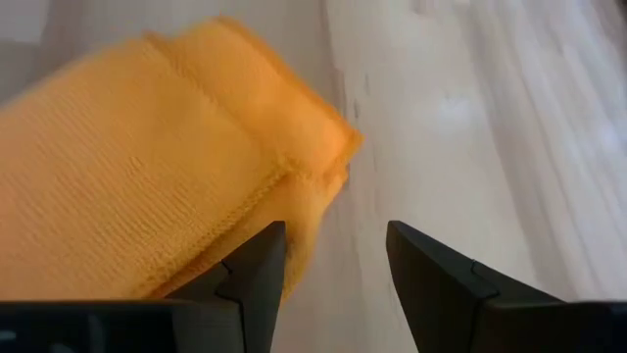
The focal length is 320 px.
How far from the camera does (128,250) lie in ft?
0.313

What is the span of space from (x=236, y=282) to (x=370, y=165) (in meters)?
0.115

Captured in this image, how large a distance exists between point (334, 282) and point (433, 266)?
0.226ft

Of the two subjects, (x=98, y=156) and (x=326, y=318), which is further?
(x=326, y=318)

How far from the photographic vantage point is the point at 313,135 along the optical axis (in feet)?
0.408

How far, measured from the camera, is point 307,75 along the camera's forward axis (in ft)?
0.567

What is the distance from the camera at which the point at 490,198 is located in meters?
0.186

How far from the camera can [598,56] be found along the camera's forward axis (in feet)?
0.979

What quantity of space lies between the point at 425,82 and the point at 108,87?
0.173m

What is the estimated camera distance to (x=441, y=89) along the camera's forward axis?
8.09 inches

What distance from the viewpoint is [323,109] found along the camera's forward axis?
0.130 meters

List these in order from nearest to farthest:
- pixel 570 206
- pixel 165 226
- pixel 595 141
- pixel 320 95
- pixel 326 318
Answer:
1. pixel 165 226
2. pixel 326 318
3. pixel 320 95
4. pixel 570 206
5. pixel 595 141

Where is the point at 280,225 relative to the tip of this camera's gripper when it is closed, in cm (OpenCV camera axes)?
(-2.1, -0.4, -0.7)

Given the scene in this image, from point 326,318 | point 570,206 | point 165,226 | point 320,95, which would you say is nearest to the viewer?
point 165,226

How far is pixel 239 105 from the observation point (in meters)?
0.116

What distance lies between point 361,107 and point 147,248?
128 millimetres

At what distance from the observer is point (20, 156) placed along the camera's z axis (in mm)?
96

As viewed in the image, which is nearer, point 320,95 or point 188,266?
point 188,266

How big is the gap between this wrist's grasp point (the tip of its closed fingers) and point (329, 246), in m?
0.035

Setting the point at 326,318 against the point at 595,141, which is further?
the point at 595,141

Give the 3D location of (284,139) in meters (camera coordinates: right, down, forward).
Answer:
(-0.010, -0.014, 0.119)

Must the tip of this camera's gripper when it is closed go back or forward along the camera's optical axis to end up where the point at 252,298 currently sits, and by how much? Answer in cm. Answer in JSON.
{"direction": "back", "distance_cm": 4.5}

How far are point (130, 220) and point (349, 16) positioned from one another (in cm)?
17.4

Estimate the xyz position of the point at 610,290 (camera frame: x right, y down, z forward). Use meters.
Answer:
(0.182, 0.068, 0.193)

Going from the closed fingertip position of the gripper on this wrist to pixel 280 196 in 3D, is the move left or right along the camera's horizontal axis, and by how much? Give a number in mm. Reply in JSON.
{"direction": "left", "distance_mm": 22}

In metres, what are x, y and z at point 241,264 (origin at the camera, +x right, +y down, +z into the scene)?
(-0.016, 0.019, 0.073)

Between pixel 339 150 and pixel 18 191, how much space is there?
0.353 ft
